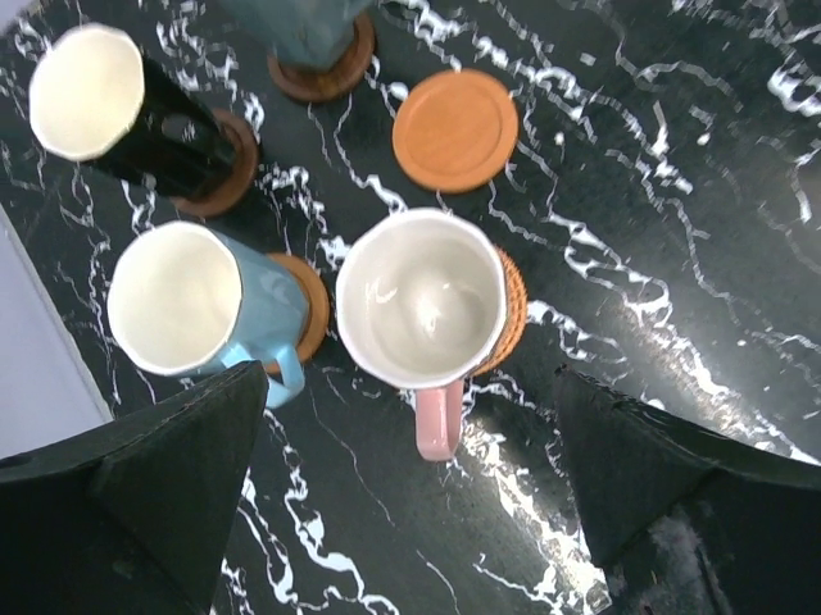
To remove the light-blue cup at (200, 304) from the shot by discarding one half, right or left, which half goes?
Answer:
left
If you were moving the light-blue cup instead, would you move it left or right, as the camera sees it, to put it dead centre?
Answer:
right
